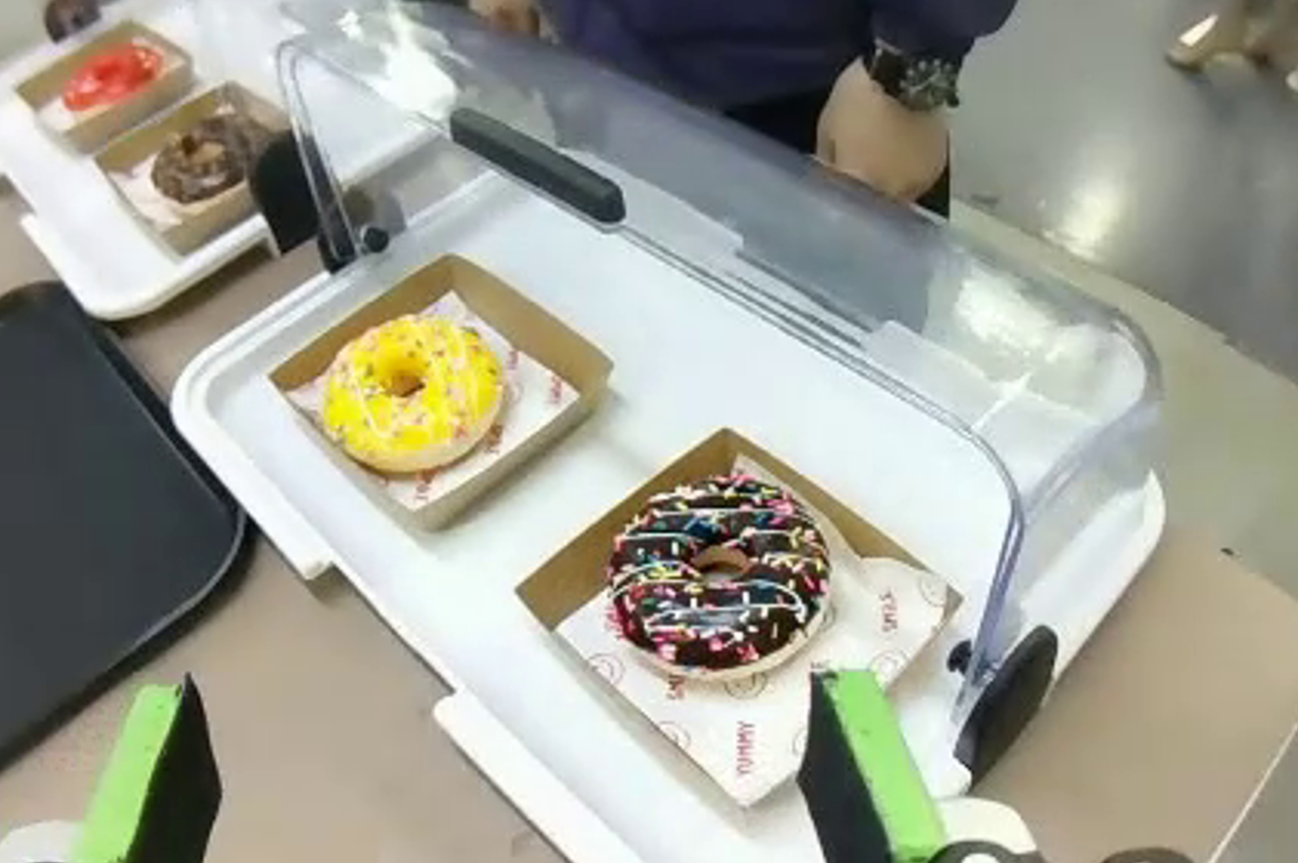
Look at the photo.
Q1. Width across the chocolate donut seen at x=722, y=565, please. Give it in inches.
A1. 3.6

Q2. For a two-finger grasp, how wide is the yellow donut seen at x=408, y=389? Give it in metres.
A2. 0.090

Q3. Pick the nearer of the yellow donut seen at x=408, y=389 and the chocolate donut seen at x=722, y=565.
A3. chocolate donut

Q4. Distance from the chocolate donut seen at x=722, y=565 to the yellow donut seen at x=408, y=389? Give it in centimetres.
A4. 20.3

